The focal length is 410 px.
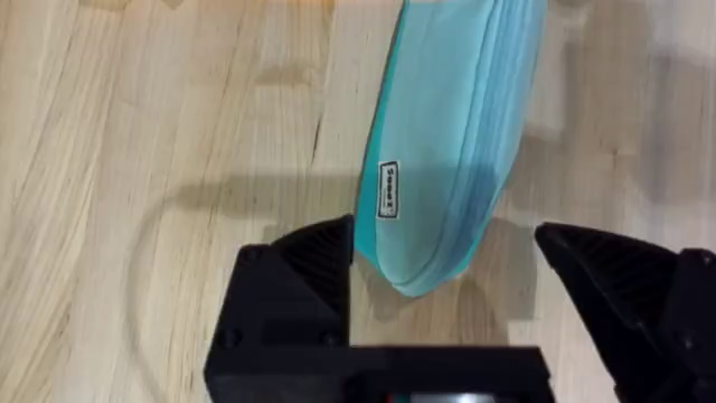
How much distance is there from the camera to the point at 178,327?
10.27 inches

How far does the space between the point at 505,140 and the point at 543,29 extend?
0.15 metres

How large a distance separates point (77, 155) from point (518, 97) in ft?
0.89

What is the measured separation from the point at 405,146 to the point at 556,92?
14.2cm

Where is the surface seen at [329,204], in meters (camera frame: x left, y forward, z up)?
(0.017, 0.273, 0.001)

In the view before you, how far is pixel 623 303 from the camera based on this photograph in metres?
0.16

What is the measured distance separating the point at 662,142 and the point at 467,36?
19.5 centimetres

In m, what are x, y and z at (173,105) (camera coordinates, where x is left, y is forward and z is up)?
(0.121, 0.272, 0.067)

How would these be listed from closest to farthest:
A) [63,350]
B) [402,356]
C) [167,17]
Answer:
[402,356], [63,350], [167,17]

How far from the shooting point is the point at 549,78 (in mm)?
292

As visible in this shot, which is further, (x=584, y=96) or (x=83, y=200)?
(x=584, y=96)

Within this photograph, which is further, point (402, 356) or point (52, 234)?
point (52, 234)

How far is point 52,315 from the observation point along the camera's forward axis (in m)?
0.26

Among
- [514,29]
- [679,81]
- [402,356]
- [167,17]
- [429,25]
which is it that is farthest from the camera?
[679,81]

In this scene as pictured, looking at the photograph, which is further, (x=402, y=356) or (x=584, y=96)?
(x=584, y=96)

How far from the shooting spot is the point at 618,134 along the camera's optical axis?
291mm

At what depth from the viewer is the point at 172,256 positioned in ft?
0.87

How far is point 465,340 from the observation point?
0.27 meters

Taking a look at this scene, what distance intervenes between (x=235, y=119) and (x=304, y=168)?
5.7 cm

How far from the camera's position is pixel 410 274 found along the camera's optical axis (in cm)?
21.4

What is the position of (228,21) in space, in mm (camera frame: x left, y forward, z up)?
(86, 279, 126)

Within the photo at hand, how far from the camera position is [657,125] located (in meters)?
0.29

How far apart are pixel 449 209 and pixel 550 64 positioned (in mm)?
174
